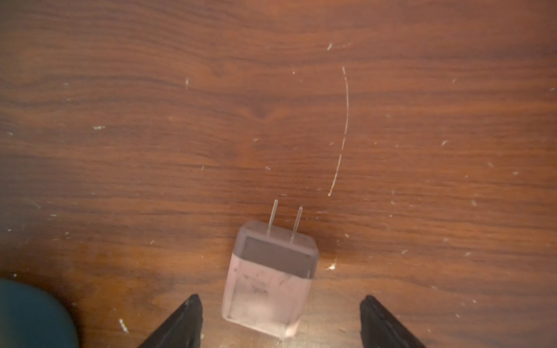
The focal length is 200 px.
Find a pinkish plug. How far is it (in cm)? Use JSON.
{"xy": [269, 276], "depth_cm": 9.3}
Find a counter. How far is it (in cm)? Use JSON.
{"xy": [271, 90], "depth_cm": 11.9}
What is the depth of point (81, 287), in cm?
12.3
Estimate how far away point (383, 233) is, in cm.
11.1
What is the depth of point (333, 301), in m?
0.112
